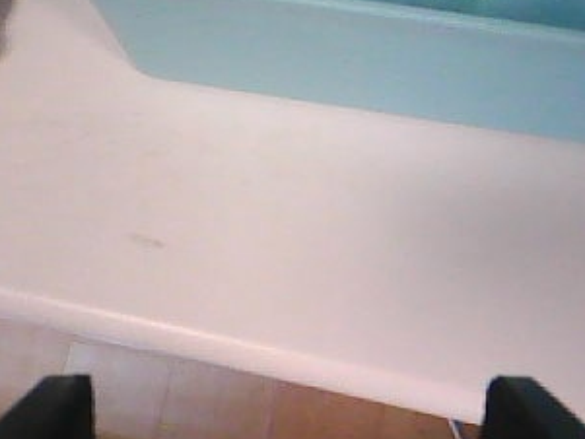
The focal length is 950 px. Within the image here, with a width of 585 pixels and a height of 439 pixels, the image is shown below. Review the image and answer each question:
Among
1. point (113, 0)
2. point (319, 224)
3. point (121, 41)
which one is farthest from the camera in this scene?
point (319, 224)

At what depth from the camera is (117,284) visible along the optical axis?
362 mm

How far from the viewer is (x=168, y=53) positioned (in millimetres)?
347

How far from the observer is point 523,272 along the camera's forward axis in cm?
36.4

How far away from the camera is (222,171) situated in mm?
374

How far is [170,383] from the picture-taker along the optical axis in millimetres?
1205

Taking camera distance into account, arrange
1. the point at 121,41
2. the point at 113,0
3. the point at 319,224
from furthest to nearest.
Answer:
the point at 319,224
the point at 121,41
the point at 113,0

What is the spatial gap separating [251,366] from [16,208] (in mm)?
109

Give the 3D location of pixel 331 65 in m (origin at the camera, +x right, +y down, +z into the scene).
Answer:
(0.013, -0.053, 0.330)

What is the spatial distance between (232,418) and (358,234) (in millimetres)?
880

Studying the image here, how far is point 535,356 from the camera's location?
35.6 cm

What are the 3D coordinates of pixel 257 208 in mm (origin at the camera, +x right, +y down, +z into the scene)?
(-14, -4, 370)

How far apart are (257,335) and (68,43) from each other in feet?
0.462

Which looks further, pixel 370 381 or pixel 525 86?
pixel 370 381

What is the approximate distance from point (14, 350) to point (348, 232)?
87.8 centimetres

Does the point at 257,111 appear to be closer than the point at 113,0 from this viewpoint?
No

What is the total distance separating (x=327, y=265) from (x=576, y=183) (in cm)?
10.2

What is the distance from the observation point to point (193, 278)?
14.29 inches

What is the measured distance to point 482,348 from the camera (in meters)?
0.356

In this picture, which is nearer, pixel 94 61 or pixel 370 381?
pixel 370 381

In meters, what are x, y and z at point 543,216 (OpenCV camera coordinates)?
(0.096, -0.001, 0.369)

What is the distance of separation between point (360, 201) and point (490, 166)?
53mm

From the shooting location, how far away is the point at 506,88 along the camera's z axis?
12.81 inches
